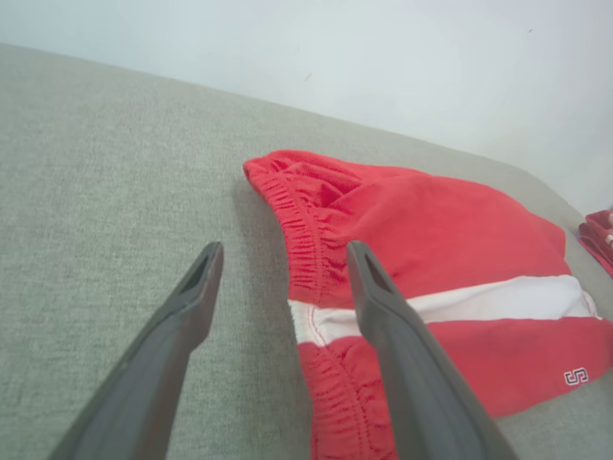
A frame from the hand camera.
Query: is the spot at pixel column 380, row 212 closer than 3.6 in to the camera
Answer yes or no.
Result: No.
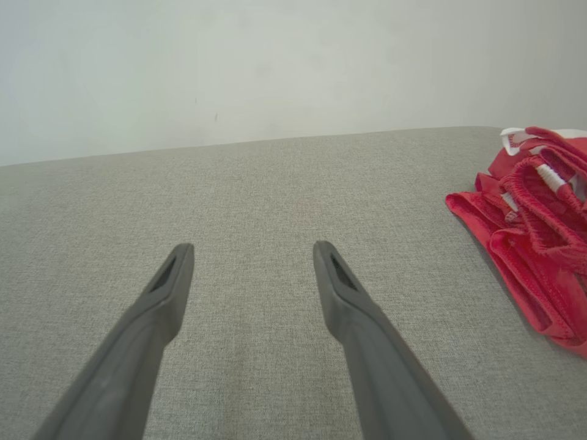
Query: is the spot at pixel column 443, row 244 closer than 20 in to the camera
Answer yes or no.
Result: Yes.
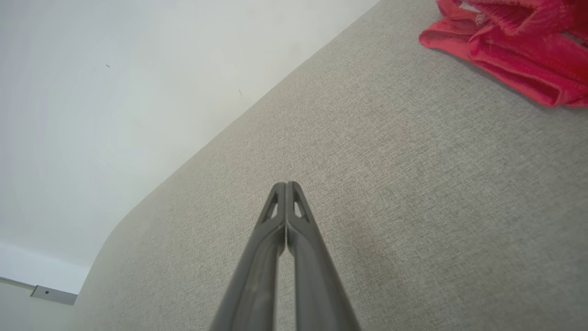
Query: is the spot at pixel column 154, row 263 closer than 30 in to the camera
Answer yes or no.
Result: Yes.
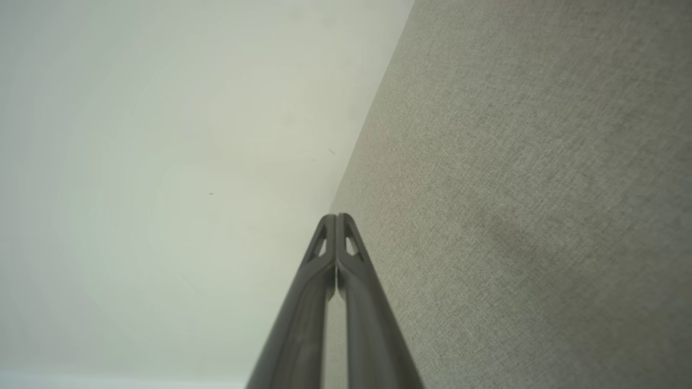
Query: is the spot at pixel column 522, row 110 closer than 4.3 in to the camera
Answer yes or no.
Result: No.
